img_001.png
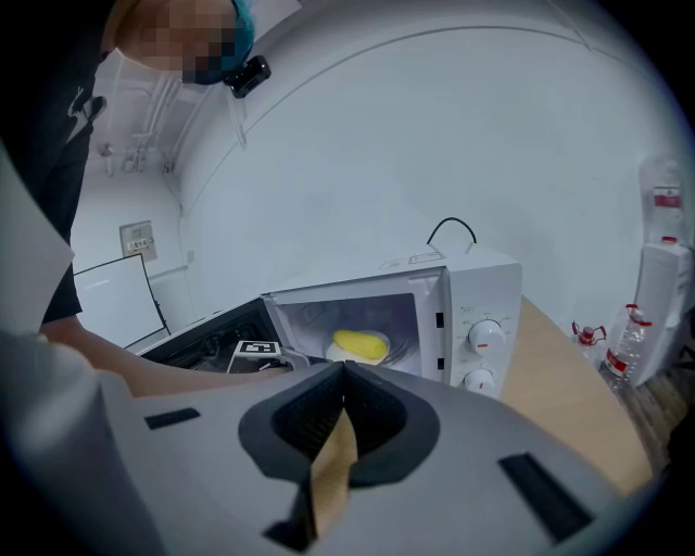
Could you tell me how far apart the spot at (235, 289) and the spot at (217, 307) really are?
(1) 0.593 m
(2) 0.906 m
1
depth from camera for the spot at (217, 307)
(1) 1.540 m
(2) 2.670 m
1
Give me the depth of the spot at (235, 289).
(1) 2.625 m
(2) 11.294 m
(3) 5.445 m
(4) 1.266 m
4
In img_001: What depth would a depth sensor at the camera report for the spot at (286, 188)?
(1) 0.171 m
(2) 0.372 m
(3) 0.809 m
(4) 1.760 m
3
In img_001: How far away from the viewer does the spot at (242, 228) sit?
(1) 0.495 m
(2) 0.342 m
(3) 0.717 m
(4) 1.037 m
4
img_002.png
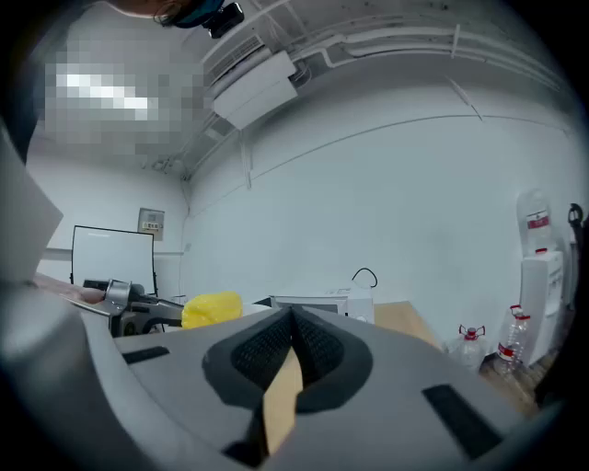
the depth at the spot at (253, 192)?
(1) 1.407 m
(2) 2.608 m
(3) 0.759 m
1
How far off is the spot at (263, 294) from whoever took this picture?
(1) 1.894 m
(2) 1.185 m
2
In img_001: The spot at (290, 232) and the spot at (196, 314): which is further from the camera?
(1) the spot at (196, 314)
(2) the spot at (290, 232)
1
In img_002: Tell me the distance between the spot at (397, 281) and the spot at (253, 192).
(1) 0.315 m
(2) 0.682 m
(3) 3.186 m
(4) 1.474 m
4
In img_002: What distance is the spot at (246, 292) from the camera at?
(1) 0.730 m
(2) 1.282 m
2
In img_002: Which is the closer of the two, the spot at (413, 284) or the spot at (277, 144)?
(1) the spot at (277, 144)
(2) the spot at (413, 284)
2
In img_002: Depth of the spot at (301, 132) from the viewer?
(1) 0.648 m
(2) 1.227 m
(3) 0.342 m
2
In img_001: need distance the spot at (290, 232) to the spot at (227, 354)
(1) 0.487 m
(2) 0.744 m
2
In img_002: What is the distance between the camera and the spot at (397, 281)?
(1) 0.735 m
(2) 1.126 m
1
